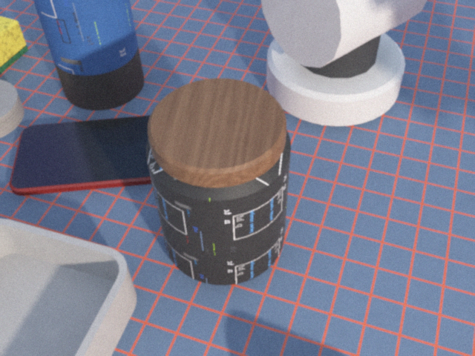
Camera-wise, the jar at (220, 178) or the phone at (81, 156), which is closer?
the jar
Camera-wise, the point at (473, 44) or the point at (94, 296), which is closer?
the point at (94, 296)
Camera-wise, the point at (407, 63) or the point at (459, 233), which is closer?
the point at (459, 233)
Camera-wise, the point at (61, 41) or the point at (283, 155), which is closer?
the point at (283, 155)
